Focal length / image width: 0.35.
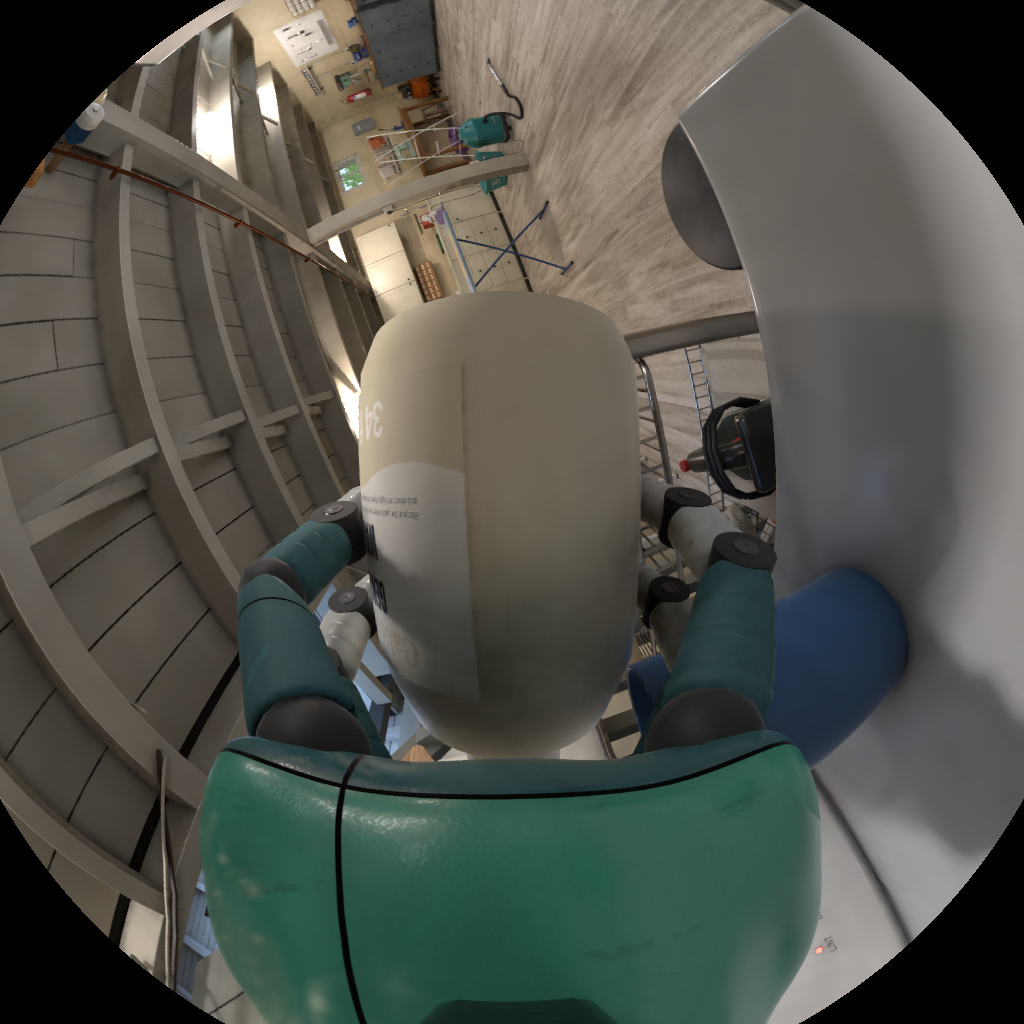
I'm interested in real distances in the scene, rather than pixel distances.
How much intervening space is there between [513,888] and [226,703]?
1.364 meters

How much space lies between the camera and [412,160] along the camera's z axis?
339.5 centimetres

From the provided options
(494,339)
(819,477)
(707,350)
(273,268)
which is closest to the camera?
(494,339)

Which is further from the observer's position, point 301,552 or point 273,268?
point 273,268

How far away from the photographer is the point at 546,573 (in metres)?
0.081

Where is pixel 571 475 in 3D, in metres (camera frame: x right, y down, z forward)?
(0.014, -0.008, 0.080)

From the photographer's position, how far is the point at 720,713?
0.037m

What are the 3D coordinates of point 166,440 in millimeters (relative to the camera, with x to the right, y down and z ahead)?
(-1124, -233, 742)

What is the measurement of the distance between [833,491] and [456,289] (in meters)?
5.396

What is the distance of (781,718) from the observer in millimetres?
99

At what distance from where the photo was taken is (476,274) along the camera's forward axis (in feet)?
12.543

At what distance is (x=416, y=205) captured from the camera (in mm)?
3759

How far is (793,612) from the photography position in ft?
0.448

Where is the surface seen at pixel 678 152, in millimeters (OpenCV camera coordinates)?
(294, -634, 338)

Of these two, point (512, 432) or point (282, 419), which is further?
point (282, 419)

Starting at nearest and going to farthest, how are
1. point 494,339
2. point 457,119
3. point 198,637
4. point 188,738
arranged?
point 494,339, point 188,738, point 198,637, point 457,119

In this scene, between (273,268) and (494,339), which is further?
(273,268)

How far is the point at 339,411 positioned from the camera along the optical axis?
2326 millimetres

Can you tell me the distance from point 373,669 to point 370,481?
2.096 meters

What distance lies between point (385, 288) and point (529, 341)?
5243mm

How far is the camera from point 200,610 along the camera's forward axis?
2.930 feet

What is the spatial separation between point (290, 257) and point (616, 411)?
309.6cm

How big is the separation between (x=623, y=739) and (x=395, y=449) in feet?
5.658
